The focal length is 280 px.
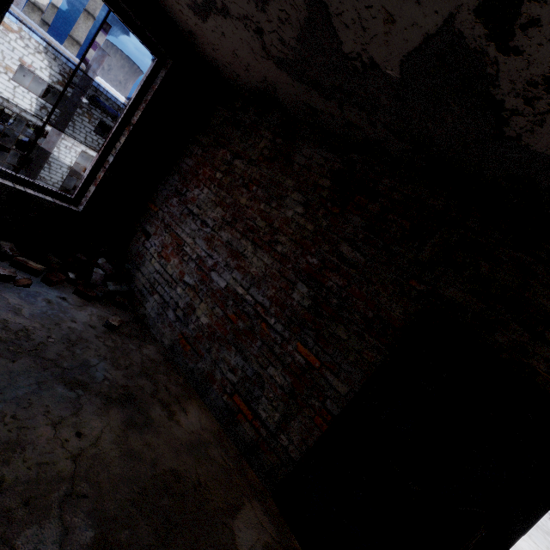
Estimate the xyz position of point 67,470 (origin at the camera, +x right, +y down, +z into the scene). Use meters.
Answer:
(-1.30, 1.22, 1.72)

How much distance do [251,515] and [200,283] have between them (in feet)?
7.53

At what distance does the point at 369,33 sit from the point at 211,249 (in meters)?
2.50

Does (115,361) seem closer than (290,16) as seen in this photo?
No

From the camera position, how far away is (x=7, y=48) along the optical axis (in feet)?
48.1

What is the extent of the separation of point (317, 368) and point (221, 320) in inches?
47.7

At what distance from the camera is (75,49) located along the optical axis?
5941 cm

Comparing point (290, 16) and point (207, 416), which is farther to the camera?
point (207, 416)

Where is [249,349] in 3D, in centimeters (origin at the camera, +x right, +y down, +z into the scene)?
(-27, 79, 292)

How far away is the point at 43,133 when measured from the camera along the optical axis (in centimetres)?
3119

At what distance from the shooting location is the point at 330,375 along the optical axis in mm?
2510

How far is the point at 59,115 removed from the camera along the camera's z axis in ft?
55.3

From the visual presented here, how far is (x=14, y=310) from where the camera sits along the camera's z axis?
2500 millimetres

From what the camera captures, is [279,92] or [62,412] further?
[279,92]

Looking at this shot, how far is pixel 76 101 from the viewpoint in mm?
16875

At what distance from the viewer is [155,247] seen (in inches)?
152

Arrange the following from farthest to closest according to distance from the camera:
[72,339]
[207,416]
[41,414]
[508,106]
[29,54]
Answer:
1. [29,54]
2. [207,416]
3. [72,339]
4. [41,414]
5. [508,106]

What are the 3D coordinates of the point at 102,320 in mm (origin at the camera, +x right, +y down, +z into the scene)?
(-1970, 526, 3145)

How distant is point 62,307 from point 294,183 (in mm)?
2832

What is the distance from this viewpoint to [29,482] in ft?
5.12

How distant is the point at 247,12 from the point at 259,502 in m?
4.04

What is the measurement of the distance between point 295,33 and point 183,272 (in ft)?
8.75

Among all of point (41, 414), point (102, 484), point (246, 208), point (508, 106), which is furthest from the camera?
point (246, 208)
